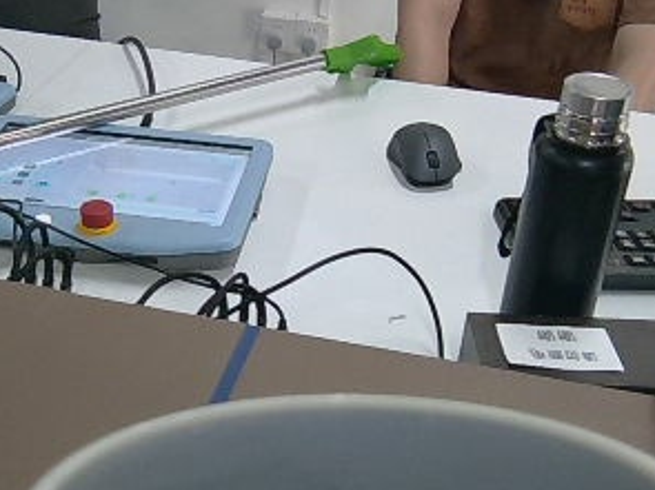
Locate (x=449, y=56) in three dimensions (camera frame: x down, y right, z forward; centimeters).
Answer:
(-27.8, 17.9, 152.7)

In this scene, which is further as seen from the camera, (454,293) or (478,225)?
(478,225)

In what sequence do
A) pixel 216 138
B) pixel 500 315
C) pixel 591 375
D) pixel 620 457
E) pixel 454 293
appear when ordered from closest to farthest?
pixel 620 457, pixel 591 375, pixel 500 315, pixel 454 293, pixel 216 138

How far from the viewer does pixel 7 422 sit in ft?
1.86

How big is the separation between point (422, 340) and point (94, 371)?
1.033 feet

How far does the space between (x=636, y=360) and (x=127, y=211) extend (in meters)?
0.46

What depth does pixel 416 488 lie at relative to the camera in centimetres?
15.5

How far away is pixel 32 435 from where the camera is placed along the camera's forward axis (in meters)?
0.56

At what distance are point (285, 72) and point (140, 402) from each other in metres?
0.68

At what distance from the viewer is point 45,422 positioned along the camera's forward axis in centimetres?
57.1

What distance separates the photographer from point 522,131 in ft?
3.93

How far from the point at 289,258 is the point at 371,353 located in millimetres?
295

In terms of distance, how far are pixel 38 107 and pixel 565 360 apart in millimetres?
708

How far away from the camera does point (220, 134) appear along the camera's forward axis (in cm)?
113.3

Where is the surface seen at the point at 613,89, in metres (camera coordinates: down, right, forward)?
(-0.108, 0.198, 0.727)

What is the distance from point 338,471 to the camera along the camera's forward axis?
15.7 cm

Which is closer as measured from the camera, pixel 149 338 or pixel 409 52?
pixel 149 338

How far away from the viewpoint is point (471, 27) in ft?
4.96

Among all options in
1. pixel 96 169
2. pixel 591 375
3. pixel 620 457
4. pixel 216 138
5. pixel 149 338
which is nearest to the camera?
pixel 620 457

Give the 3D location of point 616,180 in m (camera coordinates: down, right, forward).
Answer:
(-0.045, 0.202, 0.735)

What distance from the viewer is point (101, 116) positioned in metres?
1.05

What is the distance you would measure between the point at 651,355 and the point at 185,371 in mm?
331

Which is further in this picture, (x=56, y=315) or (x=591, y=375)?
(x=591, y=375)
